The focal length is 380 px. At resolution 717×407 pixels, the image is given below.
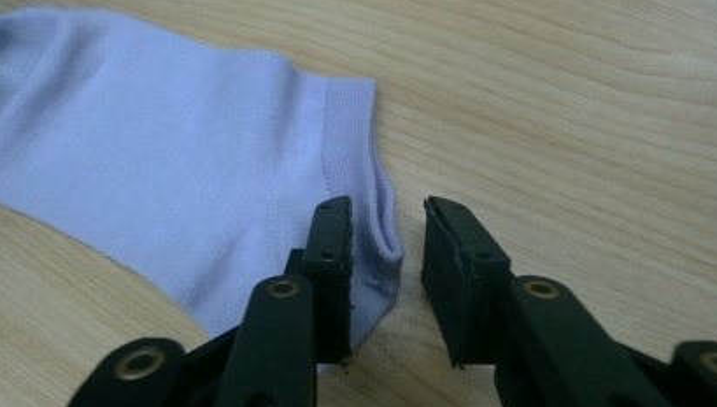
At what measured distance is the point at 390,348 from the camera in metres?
0.104

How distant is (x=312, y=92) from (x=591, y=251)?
100 mm

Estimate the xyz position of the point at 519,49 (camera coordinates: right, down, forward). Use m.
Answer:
(0.057, -0.054, 0.135)

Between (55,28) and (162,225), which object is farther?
(55,28)

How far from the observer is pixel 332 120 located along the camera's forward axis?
12.5 cm

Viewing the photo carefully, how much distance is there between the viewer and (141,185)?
0.124m

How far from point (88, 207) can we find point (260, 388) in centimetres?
10.9

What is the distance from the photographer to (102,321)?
112mm

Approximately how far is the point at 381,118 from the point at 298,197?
3.9cm

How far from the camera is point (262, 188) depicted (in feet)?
0.388

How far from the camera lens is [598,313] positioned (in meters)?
0.104

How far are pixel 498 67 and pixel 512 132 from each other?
1.02 inches

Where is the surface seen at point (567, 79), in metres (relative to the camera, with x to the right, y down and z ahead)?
(0.071, -0.042, 0.129)

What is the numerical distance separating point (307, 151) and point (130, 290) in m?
0.068

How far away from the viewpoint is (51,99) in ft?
0.457

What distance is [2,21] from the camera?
0.471 feet

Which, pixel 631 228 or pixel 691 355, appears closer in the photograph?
pixel 691 355

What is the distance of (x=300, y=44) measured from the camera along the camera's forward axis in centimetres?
14.2

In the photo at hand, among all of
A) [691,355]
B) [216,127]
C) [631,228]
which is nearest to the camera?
[691,355]

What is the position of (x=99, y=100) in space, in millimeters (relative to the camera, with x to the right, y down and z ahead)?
(-95, -37, 137)

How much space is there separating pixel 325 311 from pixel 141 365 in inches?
1.23

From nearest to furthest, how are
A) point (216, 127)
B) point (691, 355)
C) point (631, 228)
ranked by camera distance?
point (691, 355), point (631, 228), point (216, 127)

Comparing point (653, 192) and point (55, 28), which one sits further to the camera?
point (55, 28)
